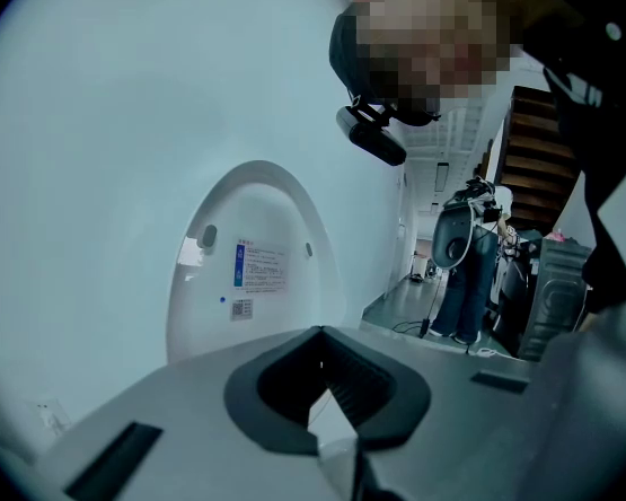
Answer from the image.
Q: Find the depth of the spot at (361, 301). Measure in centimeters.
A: 121.0 cm
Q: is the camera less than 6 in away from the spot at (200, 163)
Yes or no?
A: no
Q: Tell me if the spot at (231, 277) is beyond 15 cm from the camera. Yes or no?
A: yes
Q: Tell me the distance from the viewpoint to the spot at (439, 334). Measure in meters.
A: 1.081 m
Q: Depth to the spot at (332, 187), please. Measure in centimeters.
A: 62.9 cm
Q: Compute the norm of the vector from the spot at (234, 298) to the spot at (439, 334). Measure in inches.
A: 58.8 in
